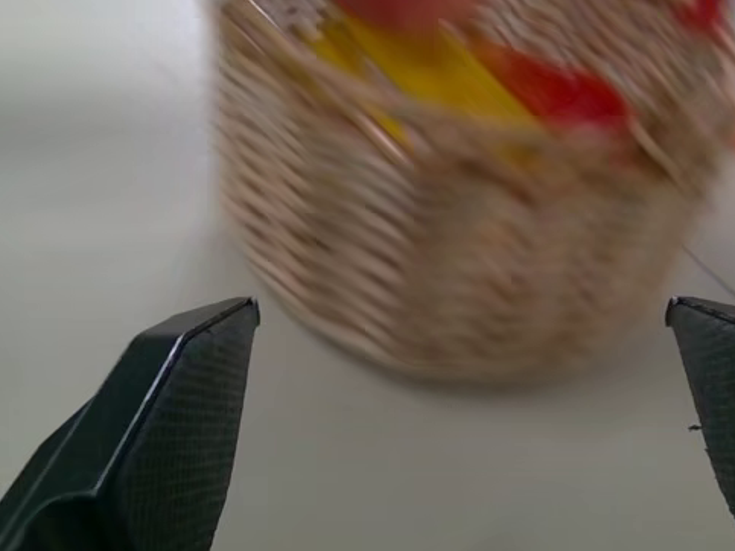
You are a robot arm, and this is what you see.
1. farther from camera: the spot at (x=542, y=63) or the spot at (x=603, y=289)?
The spot at (x=542, y=63)
2. What's the range from the camera to the spot at (x=544, y=191)? No need to be exact.
~148 mm
3. Which one is deeper in the image, the spot at (x=244, y=81) or the spot at (x=326, y=328)?
The spot at (x=326, y=328)
4. Camera-to-spot at (x=279, y=111) range? No need to be exact.
~162 mm
5. From the camera, how far is the spot at (x=364, y=146)? No need to be exact.
~150 mm
6. I want to know how far the spot at (x=326, y=328) is from the spot at (x=542, y=63). No need to be exact.
~167 mm
7. how far away is the spot at (x=244, y=81) from the spot at (x=603, y=289)
No need to be exact.
~121 mm
